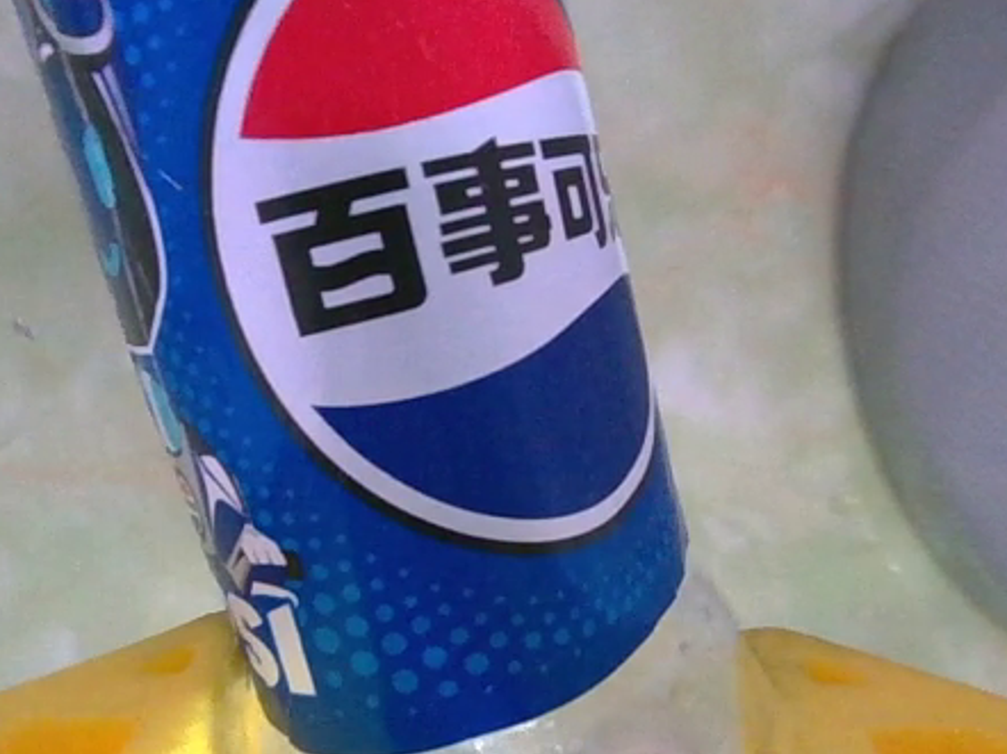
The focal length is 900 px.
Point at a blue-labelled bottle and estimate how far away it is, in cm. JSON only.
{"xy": [290, 3], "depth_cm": 6.0}
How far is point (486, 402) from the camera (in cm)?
6.6
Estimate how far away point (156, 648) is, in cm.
8.3
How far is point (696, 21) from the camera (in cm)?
21.5
